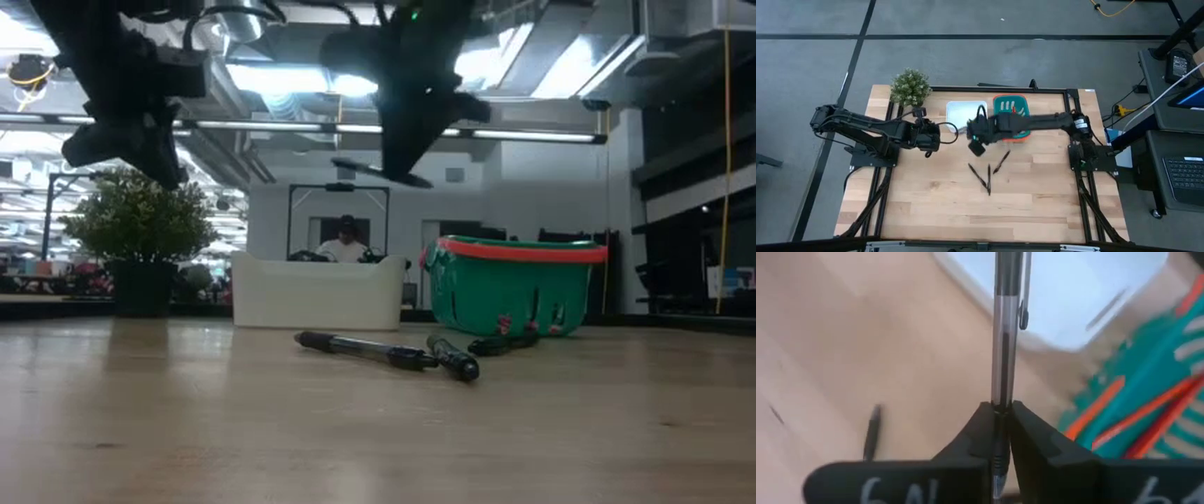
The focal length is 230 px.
### Tell me the distance from the viewpoint to the point at (1049, 447).
64 mm

### Tell me the distance from the viewpoint to the point at (822, 296).
254 mm

### Tell me the distance from the viewpoint to the point at (900, 333).
257 mm

### Tell me the distance from the viewpoint to the point at (812, 364).
252 mm

### Tell me the distance from the viewpoint to the point at (1073, 377).
265 mm

### Tell me the distance from the viewpoint to the point at (890, 432).
254 mm

### Looking at this photo, what's the depth of the point at (1075, 344)?
266 mm

